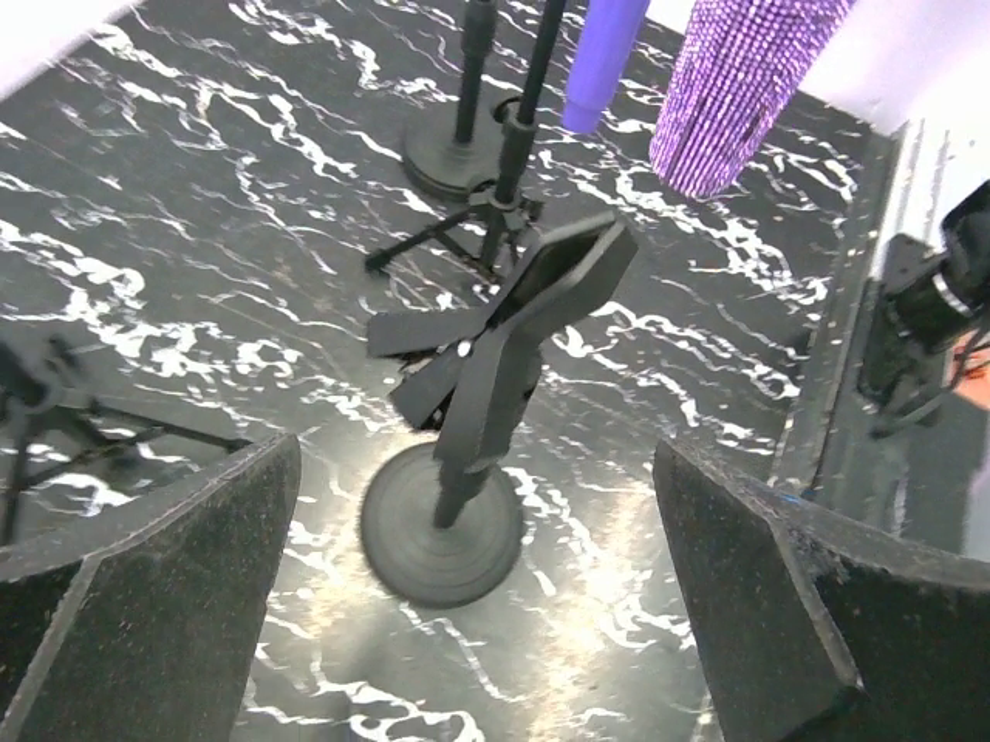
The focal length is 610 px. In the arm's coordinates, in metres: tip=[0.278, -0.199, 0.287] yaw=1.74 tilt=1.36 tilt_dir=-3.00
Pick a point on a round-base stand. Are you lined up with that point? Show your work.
Round-base stand: pixel (435, 568)
Where the gripper would land if it went straight down: (471, 464)
Error right in the picture ~ 0.003 m
Error up in the picture ~ 0.019 m (measured parallel to the ground, though from here the point appears below the landing spot)
Picture right, in the arm's axes = (cos(yaw), sin(yaw)) = (cos(1.74), sin(1.74)) = (-0.168, 0.986)
Picture up, in the arm's axes = (-sin(yaw), cos(yaw)) = (-0.986, -0.168)
Move = error right * picture right + error up * picture up = 0.003 * (-0.168, 0.986) + 0.019 * (-0.986, -0.168) = (-0.019, 0.000) m
Goal = tip + move = (0.278, -0.199) + (-0.019, 0.000) = (0.259, -0.199) m
Distance to move = sqrt((-0.019)**2 + 0.000**2) = 0.019 m
Lined up (within 0.02 m)? 0.019 < 0.02, so yes
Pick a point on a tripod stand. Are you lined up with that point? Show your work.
Tripod stand: pixel (42, 402)
Where the gripper would land if it went straight down: (471, 464)
Error right in the picture ~ -0.206 m
Error up in the picture ~ 0.076 m
Picture right, in the arm's axes = (cos(yaw), sin(yaw)) = (cos(1.74), sin(1.74)) = (-0.168, 0.986)
Picture up, in the arm's axes = (-sin(yaw), cos(yaw)) = (-0.986, -0.168)
Move = error right * picture right + error up * picture up = -0.206 * (-0.168, 0.986) + 0.076 * (-0.986, -0.168) = (-0.040, -0.216) m
Goal = tip + move = (0.278, -0.199) + (-0.040, -0.216) = (0.238, -0.415) m
Distance to move = sqrt((-0.040)**2 + (-0.216)**2) = 0.220 m
Lined up (within 0.02 m)? 0.220 >= 0.02, so no
